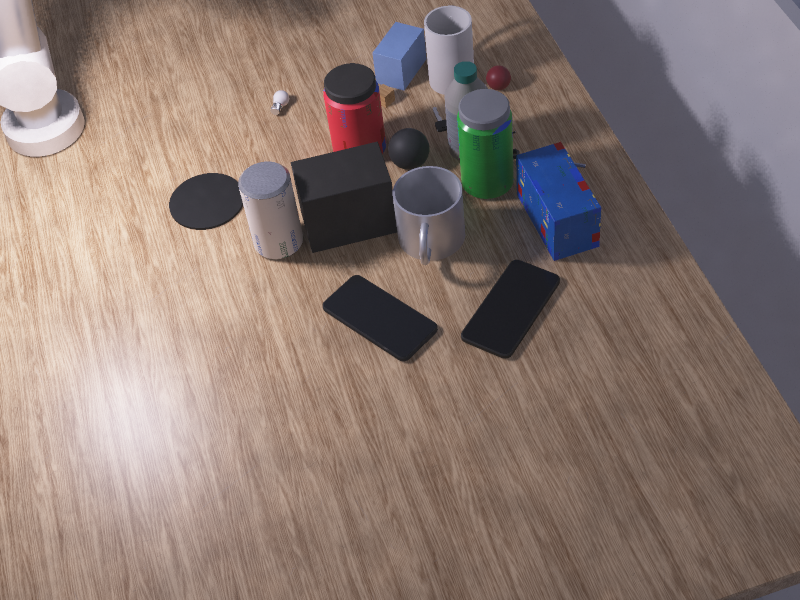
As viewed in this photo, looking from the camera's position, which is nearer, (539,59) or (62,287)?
(62,287)

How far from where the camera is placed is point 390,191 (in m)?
1.640

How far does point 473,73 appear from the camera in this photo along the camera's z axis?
1.676 meters

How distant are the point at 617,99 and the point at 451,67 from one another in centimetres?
53.5

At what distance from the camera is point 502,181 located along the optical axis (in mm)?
1701

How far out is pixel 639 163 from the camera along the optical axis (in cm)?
224.6

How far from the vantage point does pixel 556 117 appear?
5.953 feet

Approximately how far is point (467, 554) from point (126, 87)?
937 mm

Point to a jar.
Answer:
[353,107]

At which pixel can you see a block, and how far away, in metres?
[399, 55], 1.839 metres

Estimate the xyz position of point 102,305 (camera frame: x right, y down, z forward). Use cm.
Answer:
(-38.5, 0.7, 166.6)

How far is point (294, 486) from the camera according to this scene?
1.469 m

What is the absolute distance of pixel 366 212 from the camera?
1658 millimetres

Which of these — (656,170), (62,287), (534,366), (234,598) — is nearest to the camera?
(234,598)

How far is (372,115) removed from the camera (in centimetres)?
172.4

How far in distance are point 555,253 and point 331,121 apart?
1.169 feet

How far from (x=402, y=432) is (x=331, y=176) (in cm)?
35.3

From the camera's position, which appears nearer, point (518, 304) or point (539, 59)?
point (518, 304)

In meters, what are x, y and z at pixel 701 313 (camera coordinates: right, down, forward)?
(0.369, 0.017, 1.575)
